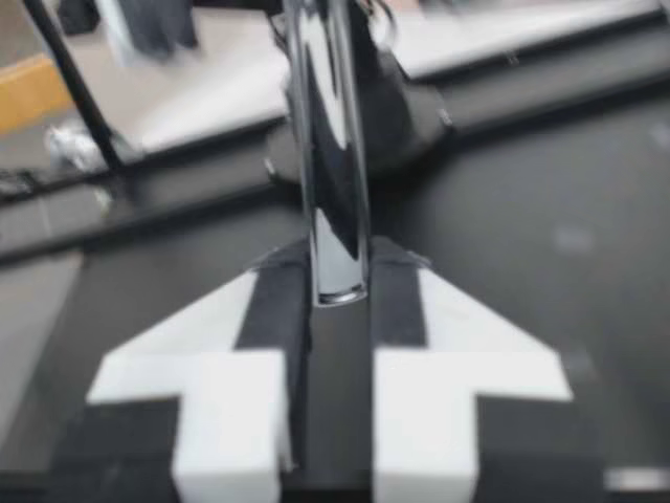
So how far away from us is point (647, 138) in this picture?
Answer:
24.5 inches
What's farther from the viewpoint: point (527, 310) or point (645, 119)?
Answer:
point (645, 119)
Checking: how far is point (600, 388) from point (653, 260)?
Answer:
5.4 inches
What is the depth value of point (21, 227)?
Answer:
98.6 inches
